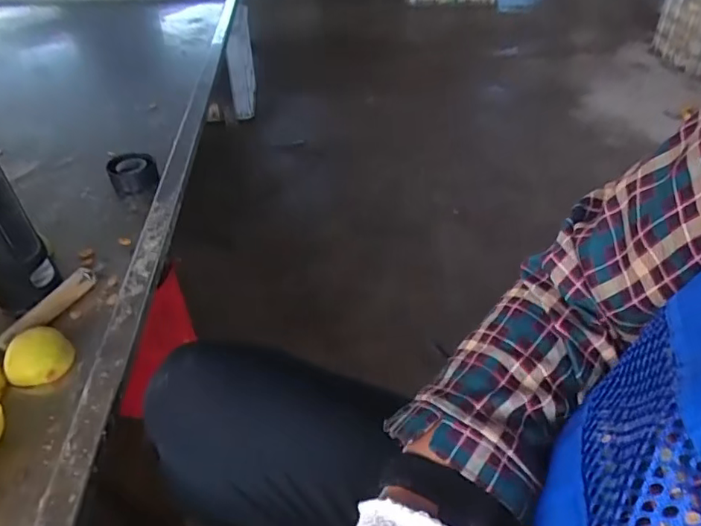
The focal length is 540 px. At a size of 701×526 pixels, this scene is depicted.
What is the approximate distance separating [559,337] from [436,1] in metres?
2.44

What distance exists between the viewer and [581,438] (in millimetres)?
274

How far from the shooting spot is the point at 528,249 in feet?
4.45

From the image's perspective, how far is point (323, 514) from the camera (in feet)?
1.36

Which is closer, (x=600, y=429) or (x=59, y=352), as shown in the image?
(x=600, y=429)

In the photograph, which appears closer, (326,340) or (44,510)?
(44,510)

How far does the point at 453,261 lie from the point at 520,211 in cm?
25.7

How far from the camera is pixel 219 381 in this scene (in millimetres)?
426

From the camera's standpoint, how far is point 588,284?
321 mm

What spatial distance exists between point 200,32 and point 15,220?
0.91 m

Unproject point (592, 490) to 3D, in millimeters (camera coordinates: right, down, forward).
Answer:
(114, 107, 245)

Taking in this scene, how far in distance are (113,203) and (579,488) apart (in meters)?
0.68

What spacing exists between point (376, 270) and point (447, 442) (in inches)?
38.54

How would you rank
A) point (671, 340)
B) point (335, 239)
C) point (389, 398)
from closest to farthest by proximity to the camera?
point (671, 340) < point (389, 398) < point (335, 239)

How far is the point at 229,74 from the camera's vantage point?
1.70 meters

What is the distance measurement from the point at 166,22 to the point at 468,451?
4.143 feet

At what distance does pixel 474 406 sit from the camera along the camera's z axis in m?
0.31

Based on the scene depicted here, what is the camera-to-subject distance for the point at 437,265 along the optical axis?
1254 mm

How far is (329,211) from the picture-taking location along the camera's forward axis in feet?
4.92

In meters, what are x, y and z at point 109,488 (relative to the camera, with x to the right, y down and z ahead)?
(-0.365, 0.342, 0.834)

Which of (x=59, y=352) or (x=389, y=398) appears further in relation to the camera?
(x=59, y=352)

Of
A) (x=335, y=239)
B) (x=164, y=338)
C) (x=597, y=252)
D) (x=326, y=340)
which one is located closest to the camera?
(x=597, y=252)

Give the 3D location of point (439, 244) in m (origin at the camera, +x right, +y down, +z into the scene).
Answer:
(0.218, -0.044, 1.301)
